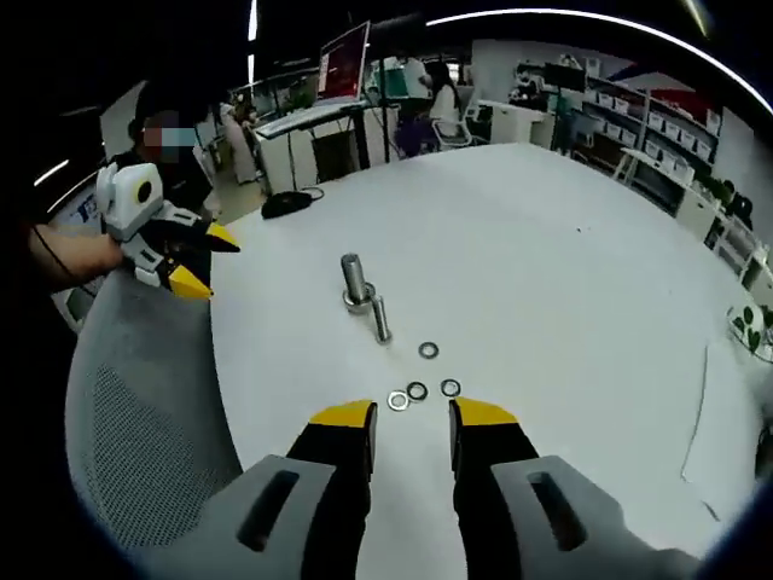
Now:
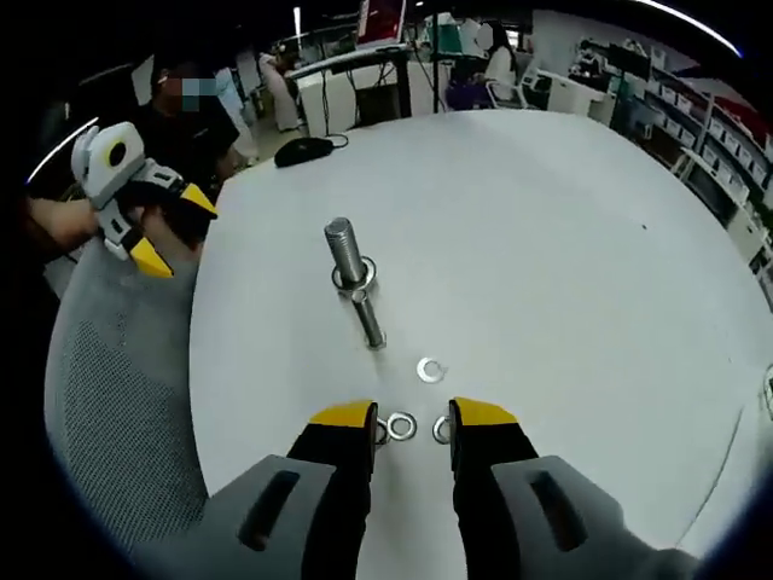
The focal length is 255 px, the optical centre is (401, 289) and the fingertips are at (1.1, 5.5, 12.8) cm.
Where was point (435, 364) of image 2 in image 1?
[434, 346]
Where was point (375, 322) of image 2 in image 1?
[385, 319]
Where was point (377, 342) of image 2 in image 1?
[386, 337]
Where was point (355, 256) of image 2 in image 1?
[361, 281]
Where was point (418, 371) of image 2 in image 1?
[420, 353]
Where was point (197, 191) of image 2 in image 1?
[220, 229]
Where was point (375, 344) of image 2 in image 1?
[384, 339]
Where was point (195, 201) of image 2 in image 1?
[220, 237]
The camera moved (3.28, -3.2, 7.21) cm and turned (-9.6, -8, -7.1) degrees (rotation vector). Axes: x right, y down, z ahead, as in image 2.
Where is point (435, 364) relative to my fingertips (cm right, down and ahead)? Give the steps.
In image 1: (434, 346)
Lens distortion: small
Corrected for the turn = (434, 346) rotated by (9.6, 8, 7.1) degrees = (465, 309)
Shift in y = 309 - 364 = -55 px
Pixels from centre = 309 - 289 = 20 px
Depth = (focal length × move down - pixels from centre × move ahead) / shift = (255 × (-3.2) - 20 × 7.21) / (-55) = (-816 - 144.2) / (-55) = -960.2 / (-55) = 17.5 cm
Right of the camera ≈ 2.5 cm
Down from the camera ≈ 5.4 cm
Offset = (right, down, depth) - fingertips = (2.5, 5.4, 17.5) - (1.1, 5.5, 12.8) = (1.4, -0.1, 4.7) cm
If I closed now, would that point be between the fingertips? no
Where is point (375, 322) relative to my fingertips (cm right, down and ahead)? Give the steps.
In image 1: (385, 319)
Lens distortion: small
Corrected for the turn = (385, 319) rotated by (9.6, 8, 7.1) degrees = (420, 276)
Shift in y = 276 - 322 = -46 px
Pixels from centre = 276 - 289 = -13 px
Depth = (focal length × move down - pixels from centre × move ahead) / shift = (255 × (-3.2) - (-13) × 7.21) / (-46) = (-816 - (-93.73)) / (-46) = -722.27 / (-46) = 15.7 cm
Right of the camera = (x - centre x) × depth / focal length = (375 - 401) × 15.7 / 255 = -1.6 cm
Down from the camera = (y - centre y) × depth / focal length = (322 - 289) × 15.7 / 255 = 2.0 cm
Offset = (right, down, depth) - fingertips = (-1.6, 2.0, 15.7) - (1.1, 5.5, 12.8) = (-2.7, -3.5, 2.9) cm
If I closed now, would that point be between the fingertips? no
